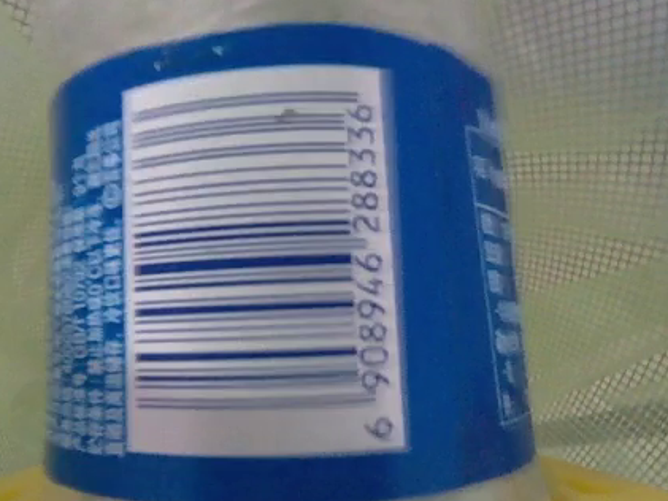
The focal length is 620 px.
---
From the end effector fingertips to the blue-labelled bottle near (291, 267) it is 45 mm.
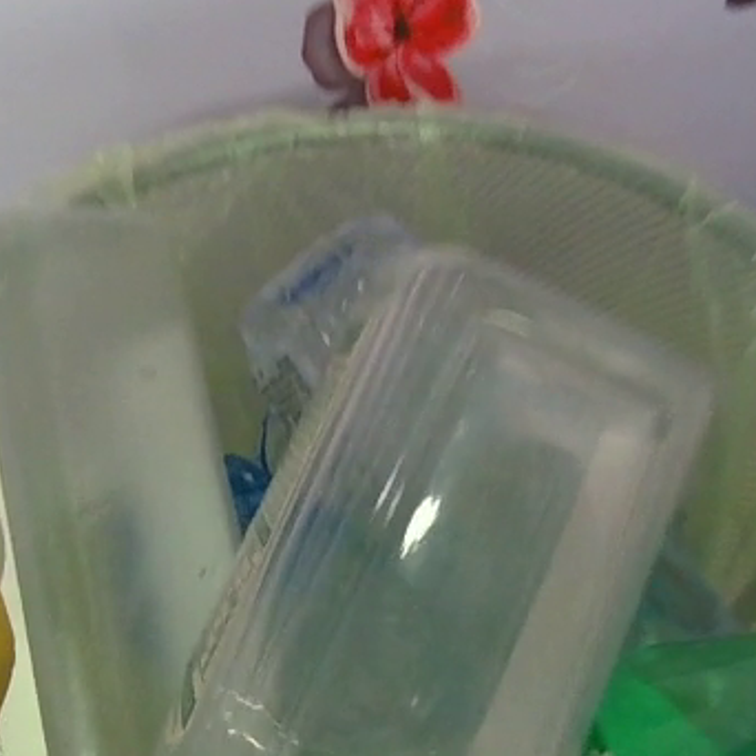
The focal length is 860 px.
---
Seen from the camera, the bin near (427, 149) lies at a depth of 263 mm.
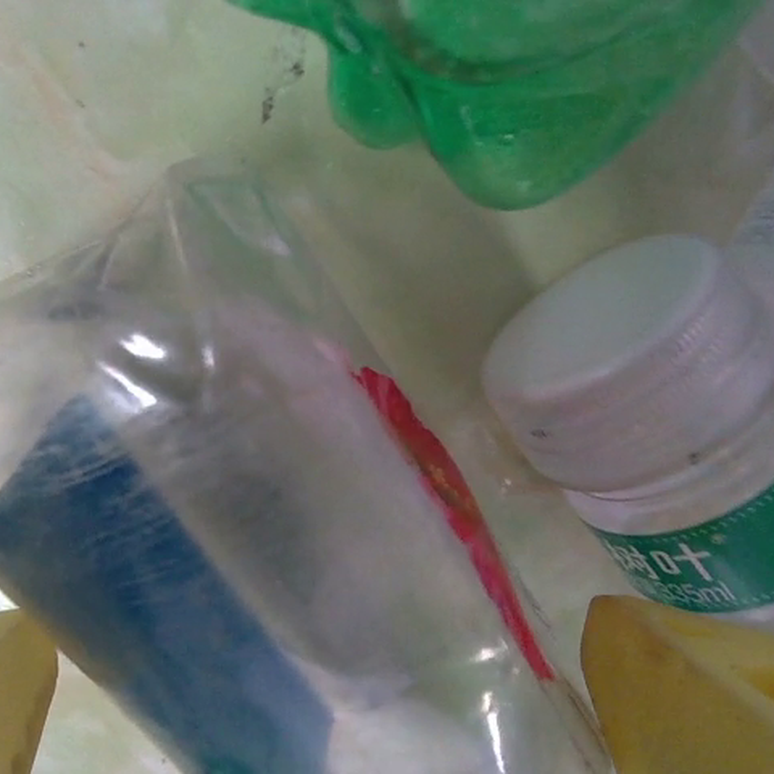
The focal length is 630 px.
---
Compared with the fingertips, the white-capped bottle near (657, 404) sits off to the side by 45 mm to the right.
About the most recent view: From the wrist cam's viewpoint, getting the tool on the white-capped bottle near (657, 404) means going up.
